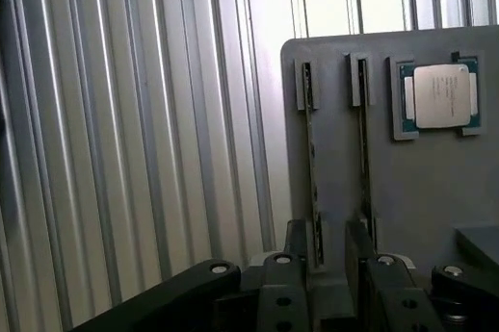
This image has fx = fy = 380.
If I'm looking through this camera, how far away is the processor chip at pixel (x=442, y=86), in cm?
25.3 cm
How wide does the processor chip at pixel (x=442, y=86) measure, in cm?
4.0 cm
